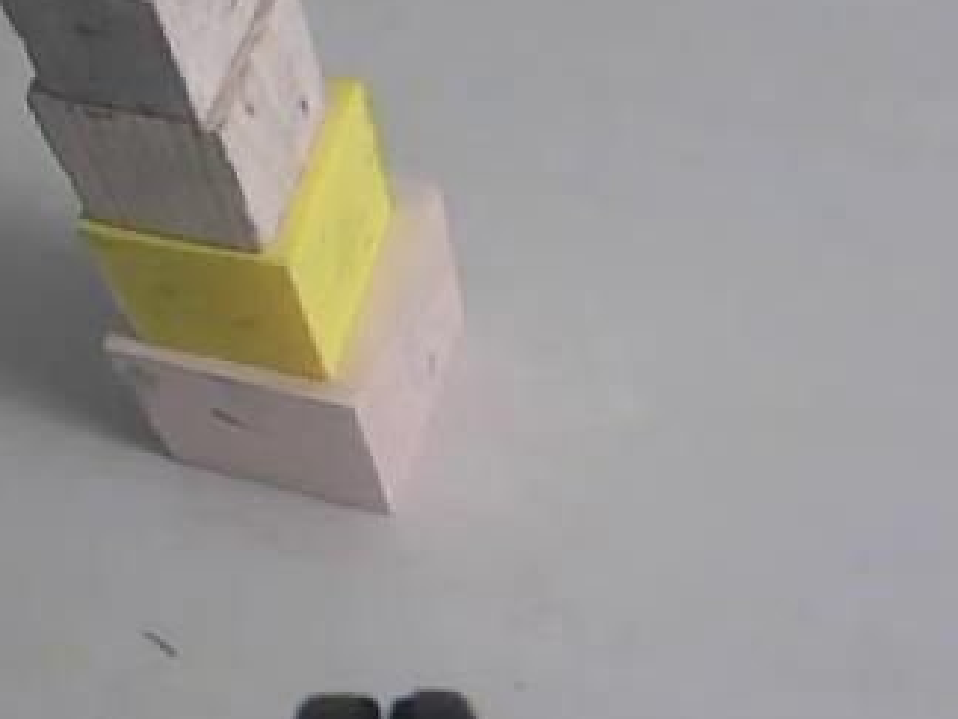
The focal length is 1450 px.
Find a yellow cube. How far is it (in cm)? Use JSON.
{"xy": [276, 309], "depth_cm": 38.0}
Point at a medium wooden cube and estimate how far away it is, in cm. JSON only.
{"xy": [146, 173], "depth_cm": 34.2}
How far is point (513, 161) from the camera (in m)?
0.533
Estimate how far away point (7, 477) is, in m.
0.508
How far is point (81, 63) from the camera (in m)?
0.311
